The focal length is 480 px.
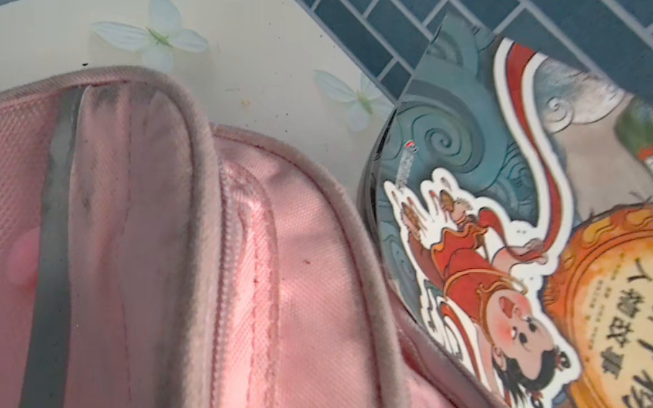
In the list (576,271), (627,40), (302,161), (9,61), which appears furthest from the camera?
(627,40)

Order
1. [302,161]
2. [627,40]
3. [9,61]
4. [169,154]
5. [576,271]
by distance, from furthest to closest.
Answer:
1. [627,40]
2. [9,61]
3. [576,271]
4. [302,161]
5. [169,154]

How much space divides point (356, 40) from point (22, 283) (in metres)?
0.616

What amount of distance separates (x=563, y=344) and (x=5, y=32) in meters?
0.448

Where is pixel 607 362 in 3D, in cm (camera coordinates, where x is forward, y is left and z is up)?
(25.5, -11.8, -6.8)

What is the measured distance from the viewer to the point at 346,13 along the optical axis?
681mm

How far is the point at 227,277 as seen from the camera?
4.15 inches

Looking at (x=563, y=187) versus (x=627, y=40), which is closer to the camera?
(x=563, y=187)

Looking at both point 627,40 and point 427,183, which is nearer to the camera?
point 427,183

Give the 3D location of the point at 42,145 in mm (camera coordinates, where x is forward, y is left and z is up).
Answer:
(137, 89, 18)

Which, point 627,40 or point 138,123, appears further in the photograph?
point 627,40

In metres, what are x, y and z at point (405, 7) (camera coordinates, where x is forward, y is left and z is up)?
(0.647, -0.078, 0.209)

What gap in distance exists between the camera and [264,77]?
53.1 cm

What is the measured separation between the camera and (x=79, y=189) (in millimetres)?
124

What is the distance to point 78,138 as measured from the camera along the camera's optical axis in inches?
5.24

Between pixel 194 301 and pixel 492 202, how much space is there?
0.203 metres

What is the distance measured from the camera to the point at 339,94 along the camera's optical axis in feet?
1.910

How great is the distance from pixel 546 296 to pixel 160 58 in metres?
0.371

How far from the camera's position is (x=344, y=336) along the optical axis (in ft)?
0.395

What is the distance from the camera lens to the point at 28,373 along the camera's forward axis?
10.7cm

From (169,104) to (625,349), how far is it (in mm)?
227

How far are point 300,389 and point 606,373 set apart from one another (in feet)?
0.629

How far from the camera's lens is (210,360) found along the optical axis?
8.6 cm
